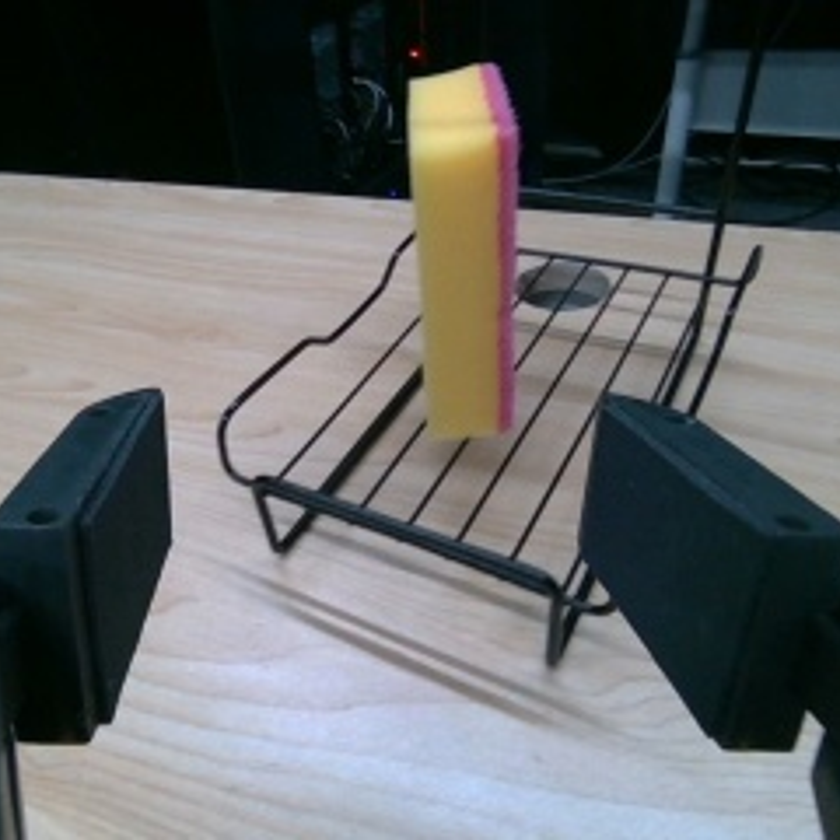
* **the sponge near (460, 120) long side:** 12.4 centimetres
